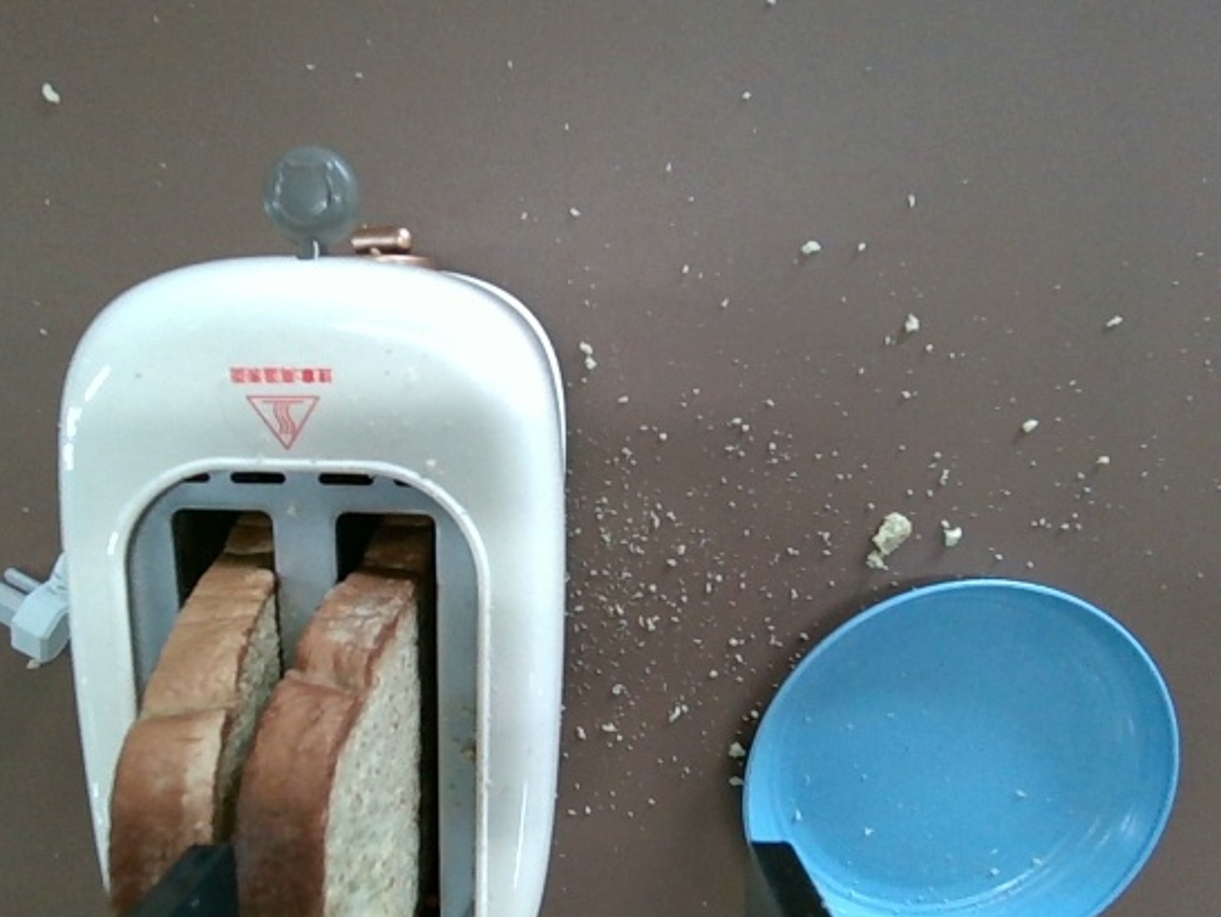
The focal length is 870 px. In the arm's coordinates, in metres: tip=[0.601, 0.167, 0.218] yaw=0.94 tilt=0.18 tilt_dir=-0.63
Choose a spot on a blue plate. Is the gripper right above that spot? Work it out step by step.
Blue plate: at (989, 768)
Spot straight below the gripper: (508, 705)
Offset right in the image: about 0.218 m
Offset up in the image: about -0.116 m
Image right, in the arm's axes = (cos(yaw), sin(yaw)) = (cos(0.94), sin(0.94)) = (0.590, 0.808)
Image up, in the arm's axes = (-sin(yaw), cos(yaw)) = (-0.808, 0.590)
Move = offset right * image right + offset up * image up = 0.218 * (0.590, 0.808) + (-0.116) * (-0.808, 0.590) = (0.222, 0.108) m
Target = tip + move = (0.601, 0.167) + (0.222, 0.108) = (0.823, 0.275) m
Distance to move = sqrt(0.222^2 + 0.108^2) = 0.247 m
Lined up (within 0.02 m)? 0.247 >= 0.02, so no
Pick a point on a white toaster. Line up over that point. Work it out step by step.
White toaster: at (497, 388)
Spot straight below the gripper: (508, 705)
Offset right in the image: about -0.001 m
Offset up in the image: about 0.082 m
Image right, in the arm's axes = (cos(yaw), sin(yaw)) = (cos(0.94), sin(0.94)) = (0.590, 0.808)
Image up, in the arm's axes = (-sin(yaw), cos(yaw)) = (-0.808, 0.590)
Move = offset right * image right + offset up * image up = -0.001 * (0.590, 0.808) + 0.082 * (-0.808, 0.590) = (-0.067, 0.048) m
Target = tip + move = (0.601, 0.167) + (-0.067, 0.048) = (0.534, 0.215) m
Distance to move = sqrt((-0.067)^2 + 0.048^2) = 0.082 m
Already lined up (within 0.02 m)? 0.082 >= 0.02, so no
